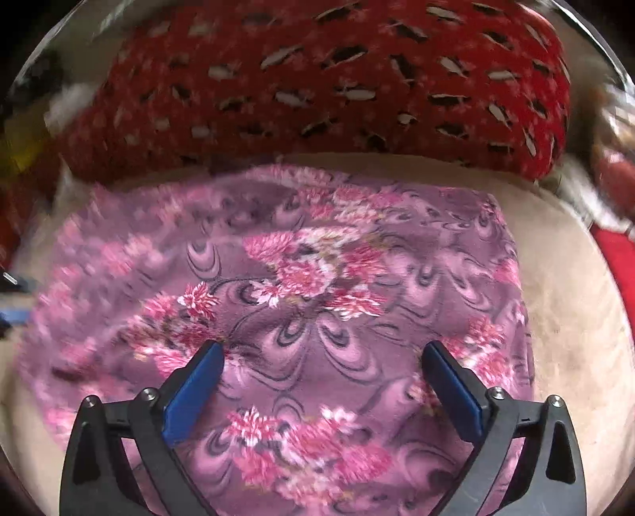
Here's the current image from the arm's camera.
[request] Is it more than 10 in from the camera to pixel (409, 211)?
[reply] no
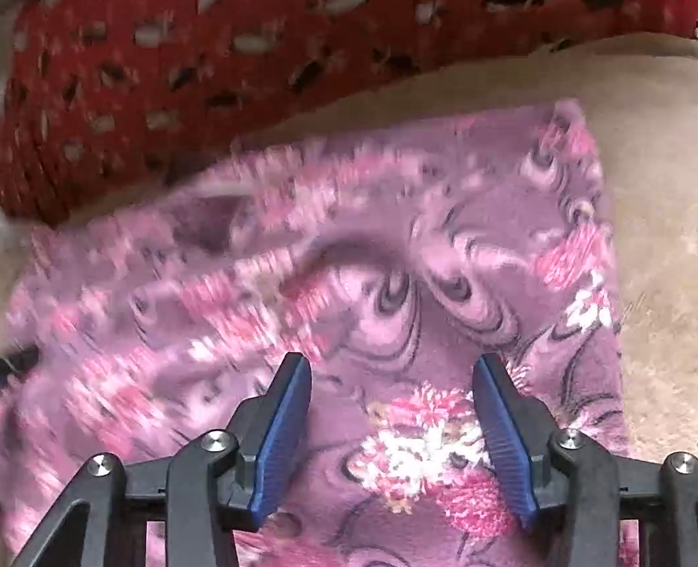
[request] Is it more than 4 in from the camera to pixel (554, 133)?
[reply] yes
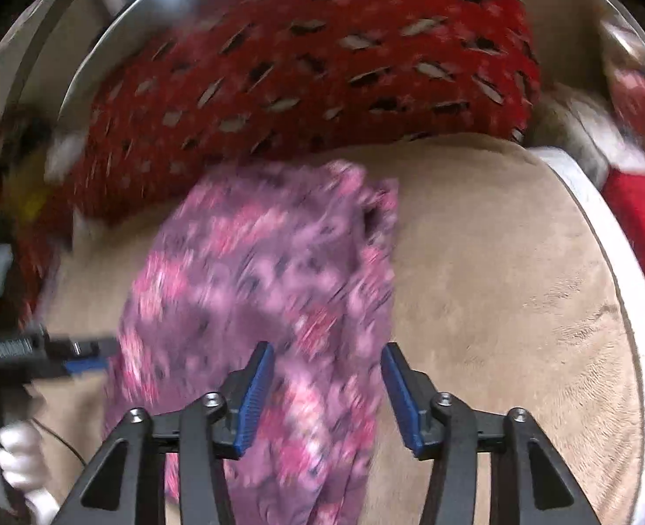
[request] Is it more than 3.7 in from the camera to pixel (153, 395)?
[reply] yes
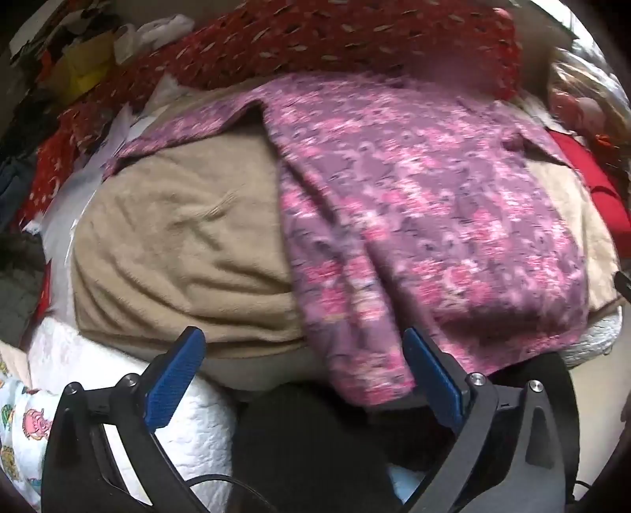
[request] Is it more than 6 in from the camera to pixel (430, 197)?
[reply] yes
